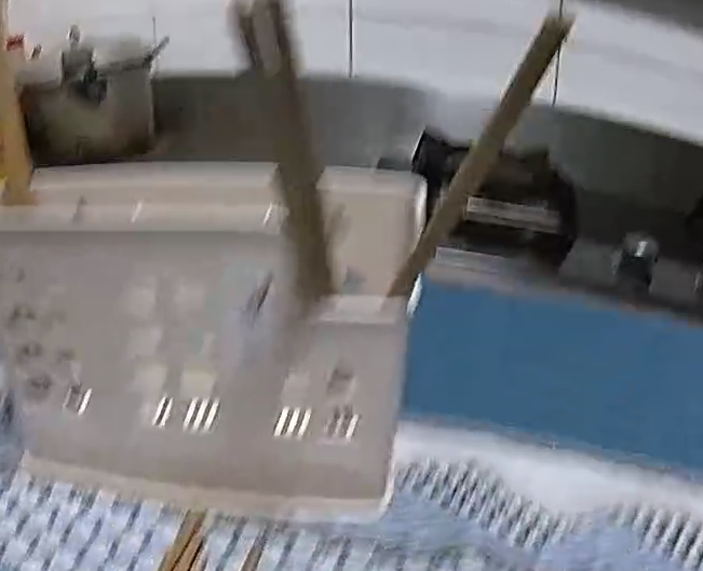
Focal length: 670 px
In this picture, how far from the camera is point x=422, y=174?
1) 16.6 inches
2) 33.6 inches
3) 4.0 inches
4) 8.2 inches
2
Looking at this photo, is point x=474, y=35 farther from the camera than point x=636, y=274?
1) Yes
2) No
1
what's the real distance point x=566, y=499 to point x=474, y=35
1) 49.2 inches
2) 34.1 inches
2
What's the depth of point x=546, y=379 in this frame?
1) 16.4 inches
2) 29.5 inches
1
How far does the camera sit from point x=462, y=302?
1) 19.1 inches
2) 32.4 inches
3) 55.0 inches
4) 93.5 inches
1
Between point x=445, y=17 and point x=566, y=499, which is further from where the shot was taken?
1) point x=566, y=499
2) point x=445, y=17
2
